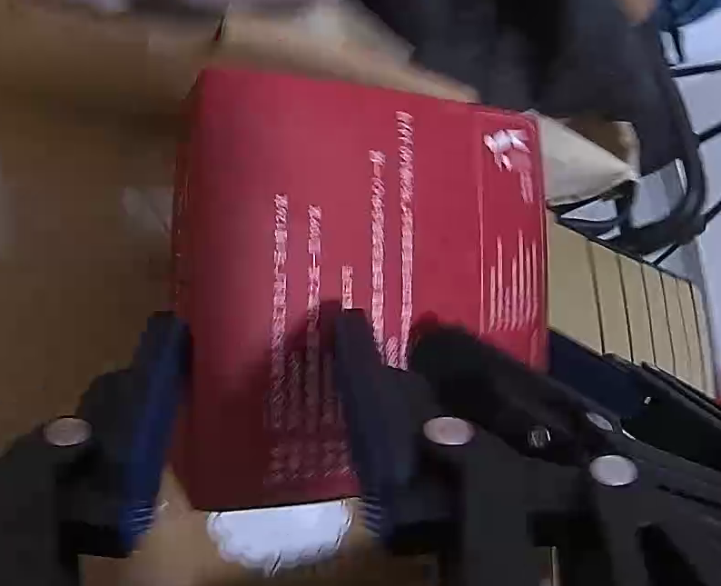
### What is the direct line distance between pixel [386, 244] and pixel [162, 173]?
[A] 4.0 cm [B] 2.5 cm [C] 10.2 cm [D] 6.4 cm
[C] 10.2 cm

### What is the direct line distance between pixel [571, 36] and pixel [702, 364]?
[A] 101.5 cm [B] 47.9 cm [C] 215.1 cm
[B] 47.9 cm

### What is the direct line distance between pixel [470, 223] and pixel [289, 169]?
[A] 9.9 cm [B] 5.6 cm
[B] 5.6 cm

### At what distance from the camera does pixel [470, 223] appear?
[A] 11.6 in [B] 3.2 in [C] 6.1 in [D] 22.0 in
[C] 6.1 in

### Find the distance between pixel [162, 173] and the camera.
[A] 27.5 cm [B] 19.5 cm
[B] 19.5 cm

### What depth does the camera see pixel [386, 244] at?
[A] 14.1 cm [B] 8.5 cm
[A] 14.1 cm

